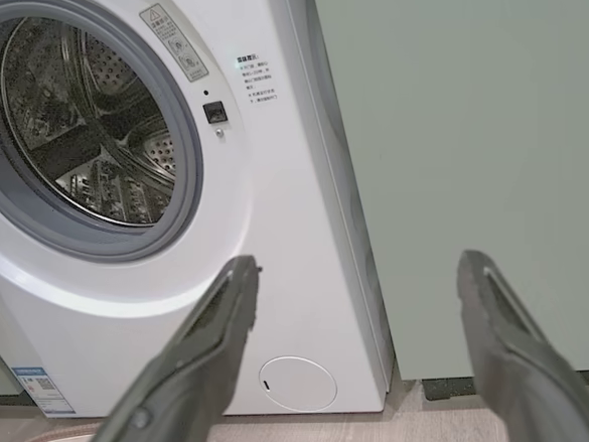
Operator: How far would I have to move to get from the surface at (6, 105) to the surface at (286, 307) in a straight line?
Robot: 18.7 in.
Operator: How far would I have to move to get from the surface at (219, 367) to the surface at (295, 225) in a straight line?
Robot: 19.0 in.
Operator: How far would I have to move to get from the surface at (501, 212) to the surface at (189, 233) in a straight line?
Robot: 14.8 in.
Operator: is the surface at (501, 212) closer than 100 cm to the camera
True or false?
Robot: True.
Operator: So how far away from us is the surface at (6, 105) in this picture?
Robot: 27.8 in.
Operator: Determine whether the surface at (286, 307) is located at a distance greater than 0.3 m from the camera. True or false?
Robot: True.
